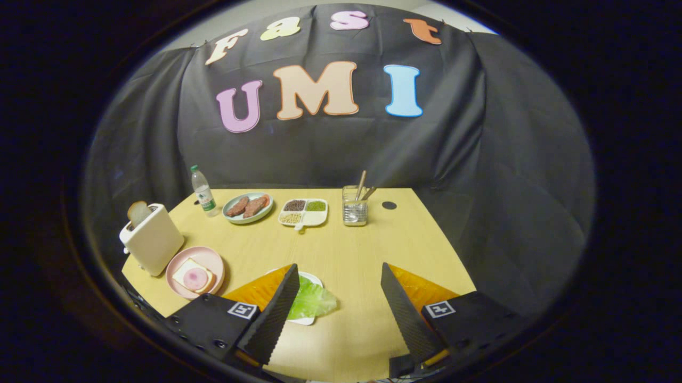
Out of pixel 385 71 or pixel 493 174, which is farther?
pixel 493 174

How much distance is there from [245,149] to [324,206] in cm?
54.0

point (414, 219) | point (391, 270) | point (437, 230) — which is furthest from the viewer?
point (414, 219)

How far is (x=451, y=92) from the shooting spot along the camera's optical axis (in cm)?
52.8

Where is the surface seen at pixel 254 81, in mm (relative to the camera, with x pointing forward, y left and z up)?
(543, 423, 626)

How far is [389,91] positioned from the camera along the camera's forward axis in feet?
1.908

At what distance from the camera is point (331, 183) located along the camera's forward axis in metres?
0.830

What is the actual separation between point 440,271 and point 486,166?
650mm

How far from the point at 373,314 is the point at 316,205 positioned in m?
0.460

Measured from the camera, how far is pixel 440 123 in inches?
24.29

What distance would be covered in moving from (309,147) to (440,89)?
0.686 metres

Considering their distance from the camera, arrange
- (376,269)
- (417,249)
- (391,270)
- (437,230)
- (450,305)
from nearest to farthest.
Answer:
(450,305) < (391,270) < (376,269) < (417,249) < (437,230)

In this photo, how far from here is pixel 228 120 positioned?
650 mm

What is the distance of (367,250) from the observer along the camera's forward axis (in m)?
0.439

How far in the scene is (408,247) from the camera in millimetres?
443

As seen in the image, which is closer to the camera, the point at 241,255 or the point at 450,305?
the point at 450,305

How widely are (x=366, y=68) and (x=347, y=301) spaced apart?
89.1 centimetres

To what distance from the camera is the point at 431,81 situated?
0.525 meters

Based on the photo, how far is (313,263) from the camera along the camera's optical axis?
39.6cm

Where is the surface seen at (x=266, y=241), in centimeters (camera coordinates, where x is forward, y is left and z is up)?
(45.8, 23.0, -14.5)

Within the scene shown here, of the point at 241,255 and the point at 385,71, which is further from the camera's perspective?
the point at 385,71

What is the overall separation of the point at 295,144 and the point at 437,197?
2.475ft

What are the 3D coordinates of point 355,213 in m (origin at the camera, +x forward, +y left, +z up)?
(0.528, -0.030, -0.053)
